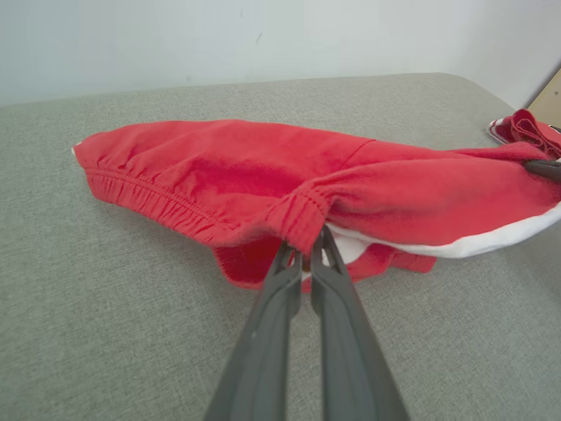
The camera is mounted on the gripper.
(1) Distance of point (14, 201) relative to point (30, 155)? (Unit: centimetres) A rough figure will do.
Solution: 5 centimetres
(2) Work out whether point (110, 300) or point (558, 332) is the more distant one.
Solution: point (558, 332)
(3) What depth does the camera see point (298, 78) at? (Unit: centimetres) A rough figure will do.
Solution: 55 centimetres
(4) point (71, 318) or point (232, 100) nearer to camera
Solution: point (71, 318)
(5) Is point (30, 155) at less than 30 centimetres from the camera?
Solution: yes
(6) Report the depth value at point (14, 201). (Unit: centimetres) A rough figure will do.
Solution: 19 centimetres
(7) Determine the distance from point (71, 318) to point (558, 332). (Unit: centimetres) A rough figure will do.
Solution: 34 centimetres
